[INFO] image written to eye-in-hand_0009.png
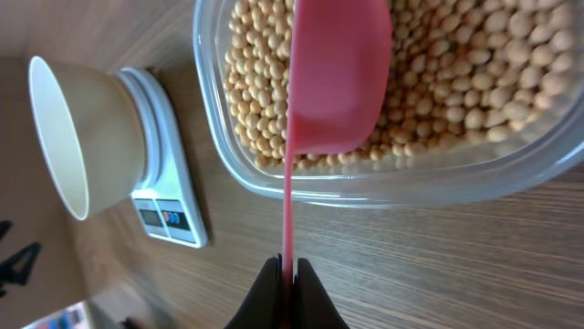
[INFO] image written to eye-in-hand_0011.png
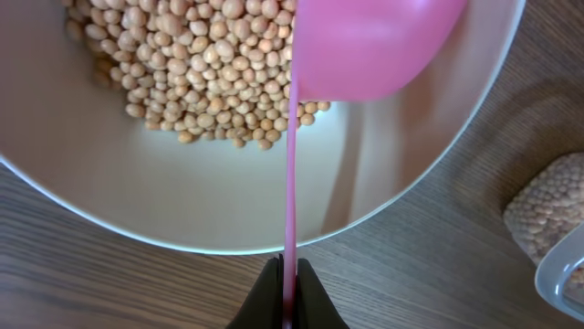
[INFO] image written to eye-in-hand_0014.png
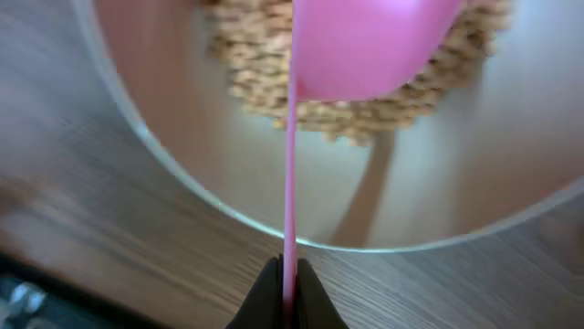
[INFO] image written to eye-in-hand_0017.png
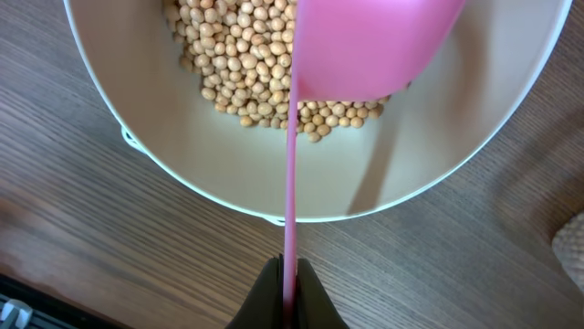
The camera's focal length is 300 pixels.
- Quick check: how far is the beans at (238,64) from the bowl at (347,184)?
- 81 millimeters or so.
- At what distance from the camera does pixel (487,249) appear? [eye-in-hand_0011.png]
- I'd say 274 millimeters.
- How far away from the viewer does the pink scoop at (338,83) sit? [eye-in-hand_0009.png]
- 106 millimeters or so.
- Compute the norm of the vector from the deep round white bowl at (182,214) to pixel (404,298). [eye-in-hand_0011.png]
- Close to 267 millimeters.
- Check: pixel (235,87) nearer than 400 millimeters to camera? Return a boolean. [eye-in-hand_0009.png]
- True
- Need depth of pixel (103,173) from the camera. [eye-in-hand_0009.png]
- 267 millimeters.
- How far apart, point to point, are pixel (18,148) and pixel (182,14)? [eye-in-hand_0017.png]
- Approximately 228 millimeters.
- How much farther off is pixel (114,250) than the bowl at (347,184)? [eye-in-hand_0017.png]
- Just about 153 millimeters.
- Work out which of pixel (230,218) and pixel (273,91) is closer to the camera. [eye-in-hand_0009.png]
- Pretty sure it's pixel (273,91).
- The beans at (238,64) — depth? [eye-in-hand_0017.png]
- I'd say 150 millimeters.
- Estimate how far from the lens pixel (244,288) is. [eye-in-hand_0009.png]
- It's about 320 millimeters away.
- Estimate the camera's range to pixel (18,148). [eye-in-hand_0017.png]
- 258 millimeters.
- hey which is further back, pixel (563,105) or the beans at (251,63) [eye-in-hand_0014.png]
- The beans at (251,63) is the more distant one.
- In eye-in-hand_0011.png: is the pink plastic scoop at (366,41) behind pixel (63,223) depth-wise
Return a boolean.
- False
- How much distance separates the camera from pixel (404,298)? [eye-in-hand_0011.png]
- It's roughly 302 millimeters from the lens.
